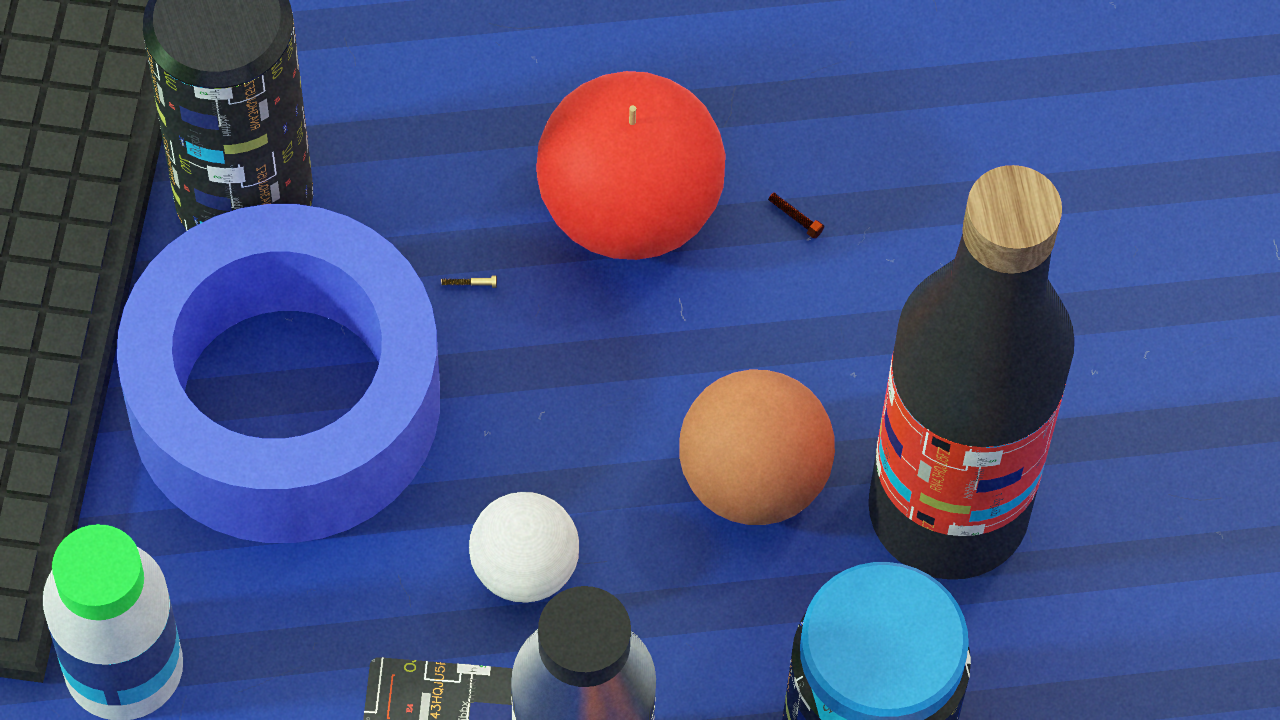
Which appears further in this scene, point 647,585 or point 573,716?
point 647,585

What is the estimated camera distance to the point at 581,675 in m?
1.25

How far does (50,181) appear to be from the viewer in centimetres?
147.4

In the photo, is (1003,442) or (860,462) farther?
(860,462)

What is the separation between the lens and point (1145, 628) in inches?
55.90

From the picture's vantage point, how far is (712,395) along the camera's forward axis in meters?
1.40

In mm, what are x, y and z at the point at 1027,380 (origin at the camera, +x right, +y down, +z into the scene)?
(129, 7, 1295)

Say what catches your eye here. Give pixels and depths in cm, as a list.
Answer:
- ball (524, 547): 138.8 cm
- can (228, 104): 137.4 cm

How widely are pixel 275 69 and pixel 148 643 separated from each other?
206 mm

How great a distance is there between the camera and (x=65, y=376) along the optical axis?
1.44 meters

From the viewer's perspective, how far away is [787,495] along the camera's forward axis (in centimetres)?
139.8

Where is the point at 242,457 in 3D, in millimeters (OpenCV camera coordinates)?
(-142, 35, 1391)

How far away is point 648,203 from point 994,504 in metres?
0.17

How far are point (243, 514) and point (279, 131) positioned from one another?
0.456 feet

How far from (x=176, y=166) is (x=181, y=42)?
79 millimetres

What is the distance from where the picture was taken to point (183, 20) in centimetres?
137.0

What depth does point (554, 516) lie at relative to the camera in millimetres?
1396

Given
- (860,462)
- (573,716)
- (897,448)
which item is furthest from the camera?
(860,462)
